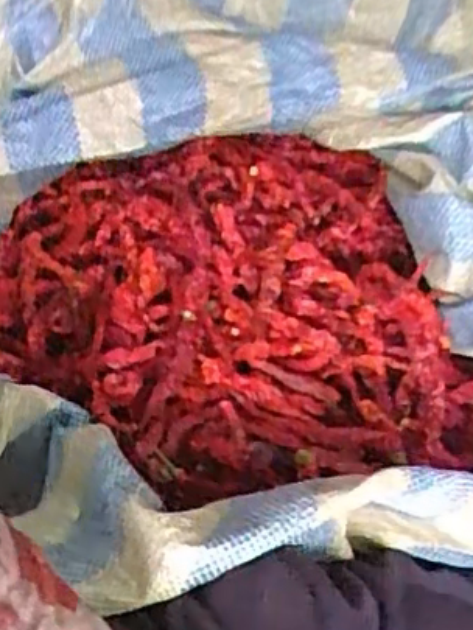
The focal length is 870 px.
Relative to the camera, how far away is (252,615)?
416mm

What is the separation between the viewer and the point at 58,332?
614 mm

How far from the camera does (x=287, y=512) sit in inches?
16.31

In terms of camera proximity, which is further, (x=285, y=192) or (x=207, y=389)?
(x=285, y=192)

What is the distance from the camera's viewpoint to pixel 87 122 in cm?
56.2

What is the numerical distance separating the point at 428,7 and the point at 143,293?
1.110ft

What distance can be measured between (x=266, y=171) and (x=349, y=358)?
0.561 feet

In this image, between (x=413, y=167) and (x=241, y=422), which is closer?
(x=241, y=422)

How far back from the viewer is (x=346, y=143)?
66.9 cm

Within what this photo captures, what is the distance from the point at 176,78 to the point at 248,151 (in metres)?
0.138

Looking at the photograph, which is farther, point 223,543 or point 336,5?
point 336,5

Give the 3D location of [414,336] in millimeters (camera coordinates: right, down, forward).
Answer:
(114, 16, 584)

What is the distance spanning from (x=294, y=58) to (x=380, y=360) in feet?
0.687

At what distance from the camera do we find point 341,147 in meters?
0.675

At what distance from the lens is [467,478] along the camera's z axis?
0.467 meters

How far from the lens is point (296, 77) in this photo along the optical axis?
60.5cm

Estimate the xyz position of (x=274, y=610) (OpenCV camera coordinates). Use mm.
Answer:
(19, 147, 425)

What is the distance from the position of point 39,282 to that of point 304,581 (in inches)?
12.68

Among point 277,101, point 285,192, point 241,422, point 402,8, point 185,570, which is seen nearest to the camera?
point 185,570

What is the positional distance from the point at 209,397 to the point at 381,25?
0.371 m

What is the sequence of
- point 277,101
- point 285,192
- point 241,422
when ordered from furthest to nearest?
point 285,192
point 277,101
point 241,422

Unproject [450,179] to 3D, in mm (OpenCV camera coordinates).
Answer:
(142, -90, 622)

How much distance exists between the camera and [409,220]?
2.053 feet
